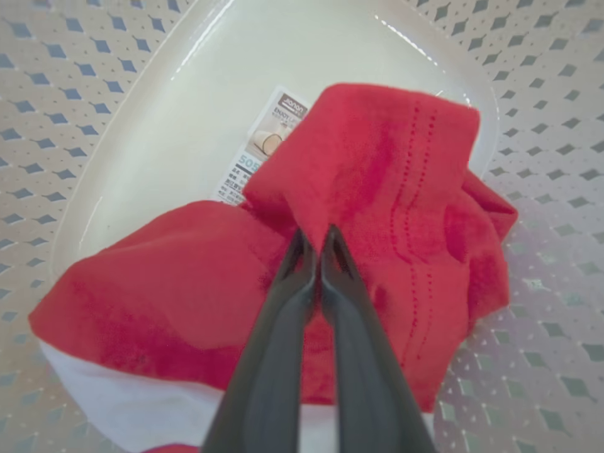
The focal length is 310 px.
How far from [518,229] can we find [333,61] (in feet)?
0.445

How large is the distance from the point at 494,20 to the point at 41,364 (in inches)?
10.21

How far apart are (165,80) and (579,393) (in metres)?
0.218

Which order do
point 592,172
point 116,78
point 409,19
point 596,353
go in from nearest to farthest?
point 596,353 < point 592,172 < point 116,78 < point 409,19

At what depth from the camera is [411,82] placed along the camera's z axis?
18.4 centimetres

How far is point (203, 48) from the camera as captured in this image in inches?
6.54

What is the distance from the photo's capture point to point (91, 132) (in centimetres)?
14.1

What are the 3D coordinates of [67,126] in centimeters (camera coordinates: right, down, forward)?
(-10.1, -4.3, 12.8)

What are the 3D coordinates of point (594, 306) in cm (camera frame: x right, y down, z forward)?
(9.9, 2.7, 9.8)

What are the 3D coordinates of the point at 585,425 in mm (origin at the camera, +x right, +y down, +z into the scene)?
(84, 59, 86)

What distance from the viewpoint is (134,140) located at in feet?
0.538

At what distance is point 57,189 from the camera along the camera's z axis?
13.8 centimetres

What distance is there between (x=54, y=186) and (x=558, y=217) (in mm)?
219

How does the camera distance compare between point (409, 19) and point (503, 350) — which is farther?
point (409, 19)

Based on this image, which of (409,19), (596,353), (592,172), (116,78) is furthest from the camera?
(409,19)

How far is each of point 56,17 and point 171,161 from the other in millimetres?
82

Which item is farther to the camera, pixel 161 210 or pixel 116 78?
pixel 161 210

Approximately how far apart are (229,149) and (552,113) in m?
0.166

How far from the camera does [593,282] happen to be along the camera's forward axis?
0.334 feet

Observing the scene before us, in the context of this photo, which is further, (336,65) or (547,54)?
(336,65)

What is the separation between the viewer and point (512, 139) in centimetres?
15.7

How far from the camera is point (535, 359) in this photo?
0.107 meters

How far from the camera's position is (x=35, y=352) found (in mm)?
128
